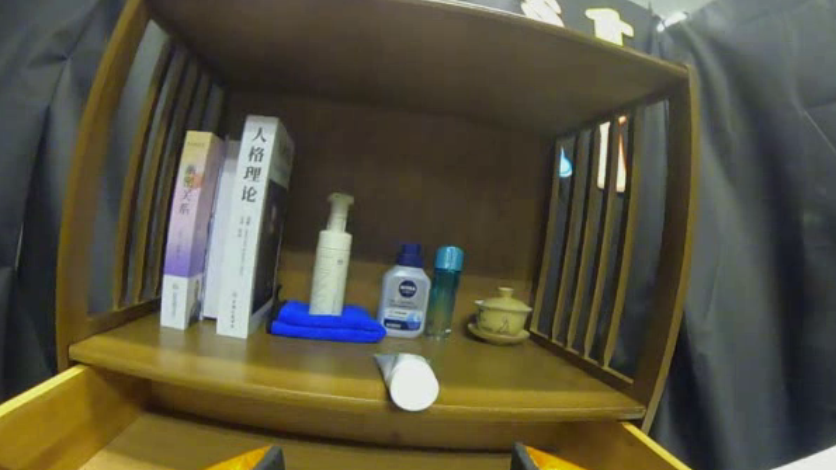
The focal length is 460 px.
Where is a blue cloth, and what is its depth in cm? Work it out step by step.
Location: (351, 327)
Endpoints: (275, 318), (383, 327)
Apparent size = √((383 - 275)² + (327 - 318)²) = 108 px
Real size ≈ 12.7 cm
Depth = focal length × real size / apparent size = 460 × 12.7 / 108 = 54.1 cm
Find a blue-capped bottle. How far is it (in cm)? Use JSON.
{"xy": [439, 320], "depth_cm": 61.2}
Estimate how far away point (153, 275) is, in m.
0.474
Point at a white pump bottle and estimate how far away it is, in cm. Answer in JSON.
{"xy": [333, 239], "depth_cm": 57.3}
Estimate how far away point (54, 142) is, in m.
0.690
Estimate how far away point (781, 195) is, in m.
0.965
